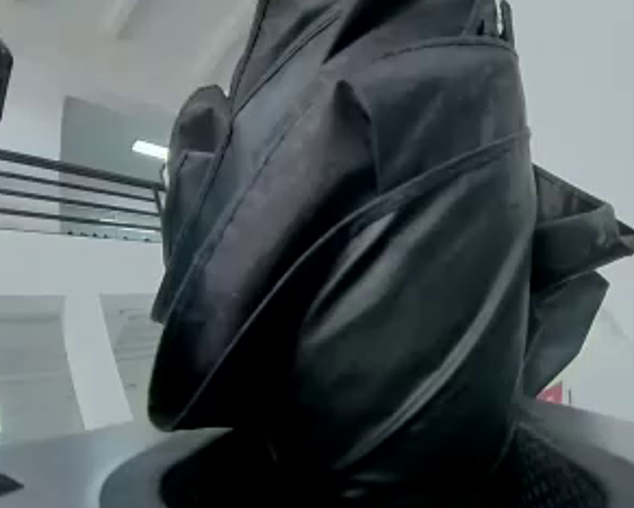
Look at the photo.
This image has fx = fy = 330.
The range from the camera to the spot at [580, 374] is 87 cm.
From where the picture was taken, the spot at [90, 354] is about 170 cm away.
From where the picture was taken, the spot at [543, 79] is about 112 cm away.
A string stretched from the spot at [580, 374] to the spot at [90, 354] would measure 233 cm.
Of the spot at [142, 285] and the spot at [109, 135], the more distant from the viewpoint is the spot at [109, 135].
In terms of distance to the camera, between the spot at [613, 57] and the spot at [118, 66] the larger belongs to the spot at [118, 66].
The actual distance between the spot at [142, 285] and the spot at [543, 79] is close to 266 cm.
